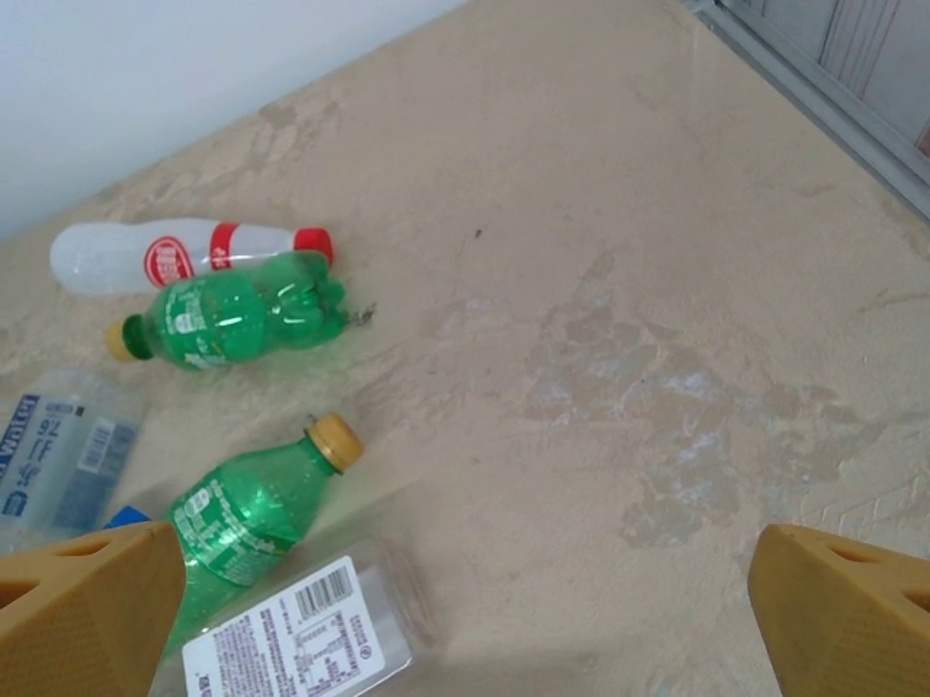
Q: If you measured both the yellow cap seen at (330, 434) and the green bottle seen at (211, 320), which would turn out narrower?
A: The yellow cap
Q: Against the red cap seen at (311, 238) as a reference, what is the depth of the white label seen at (305, 642) relative to the camera? Answer farther or closer.
A: Closer
Q: For the red cap seen at (311, 238) to reach the white label seen at (305, 642), which vertical direction in the image does it need to move?
A: Down
Q: Using the wrist camera's axes, express the position of the green bottle seen at (211, 320) relative to the white label seen at (305, 642) as left/right, up/down and forward/back distances. A rough figure will do.
A: Left: 0.08 m, up: 0.15 m, forward: 0.09 m
Q: In the image, is the green bottle seen at (211, 320) up or down from the yellow cap seen at (330, 434)?
A: Up
